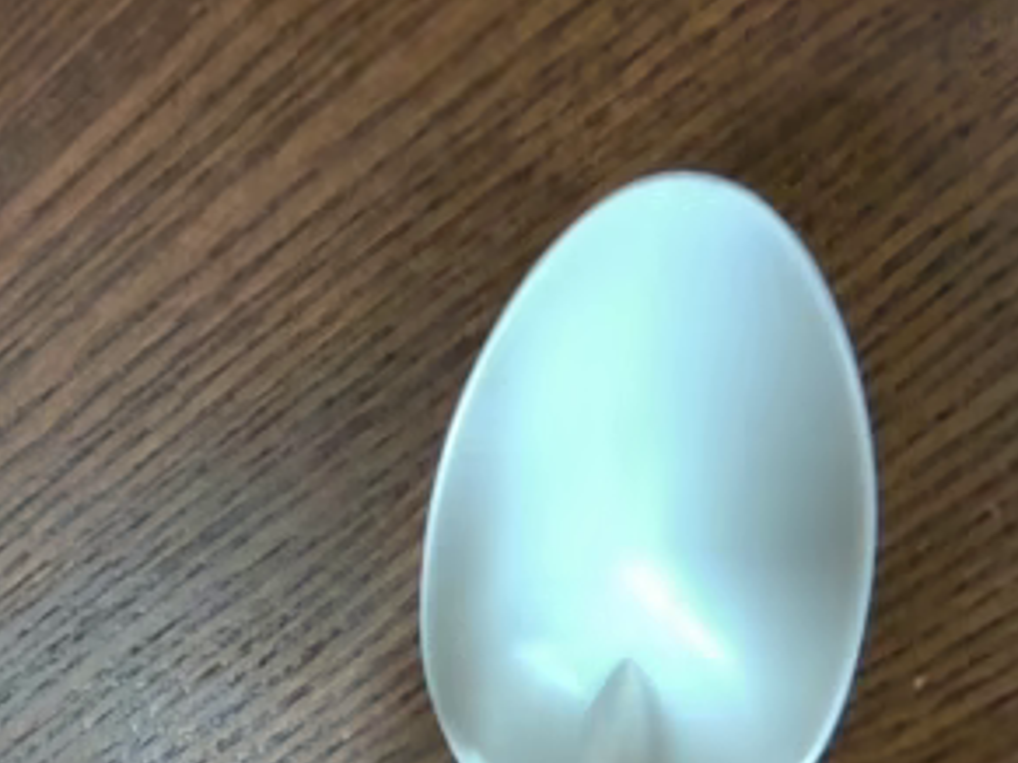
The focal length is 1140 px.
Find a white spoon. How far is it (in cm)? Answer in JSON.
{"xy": [655, 498], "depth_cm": 10.0}
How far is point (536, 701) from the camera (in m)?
0.103
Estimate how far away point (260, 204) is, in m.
0.107
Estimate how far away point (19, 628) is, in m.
0.120
